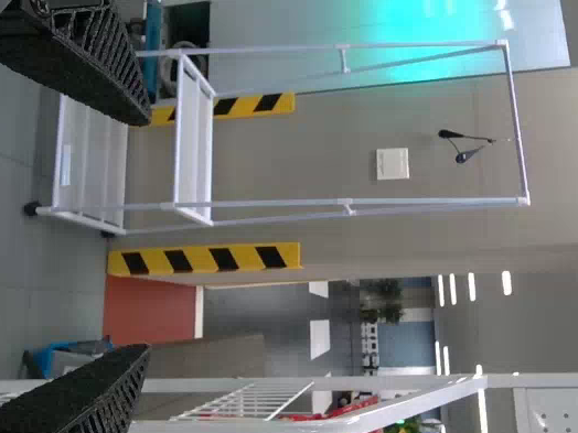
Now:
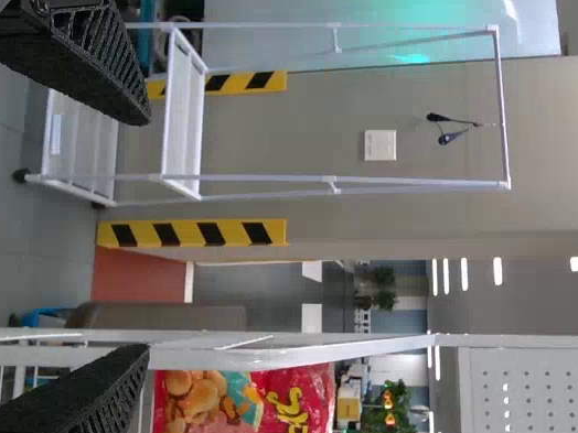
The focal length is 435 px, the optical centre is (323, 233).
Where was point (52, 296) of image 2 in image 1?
[64, 330]
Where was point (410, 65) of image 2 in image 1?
[419, 82]
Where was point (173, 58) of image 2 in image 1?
[182, 85]
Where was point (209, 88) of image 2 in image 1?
[217, 112]
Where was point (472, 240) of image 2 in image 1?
[490, 257]
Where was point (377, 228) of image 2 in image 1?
[393, 248]
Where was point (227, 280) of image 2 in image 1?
[237, 302]
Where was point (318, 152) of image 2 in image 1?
[329, 173]
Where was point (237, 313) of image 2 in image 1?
[256, 343]
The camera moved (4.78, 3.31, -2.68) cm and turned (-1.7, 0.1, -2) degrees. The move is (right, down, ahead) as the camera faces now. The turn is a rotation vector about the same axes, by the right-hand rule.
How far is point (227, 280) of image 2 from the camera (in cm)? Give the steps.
Match in image 1: (237, 302)
Lens distortion: small
Corrected for the turn = (237, 302) rotated by (1.7, -0.1, 2) degrees = (234, 286)
Parallax in x = 234 - 227 = 7 px, too small to triangulate
Estimated depth ≈ 282.1 cm
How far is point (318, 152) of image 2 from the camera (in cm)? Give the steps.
Match in image 1: (329, 173)
Lens distortion: small
Corrected for the turn = (329, 173) rotated by (1.7, -0.1, 2) degrees = (331, 160)
Parallax in x = 331 - 318 = 13 px
Pixels from centre = 331 - 323 = 8 px
Depth = (focal length × move right - pixels from centre × move ahead) / parallax = (435 × 4.78 - 8 × (-2.68)) / 13 = (2079.3 - (-21.44)) / 13 = 2100.74 / 13 = 161.6 cm
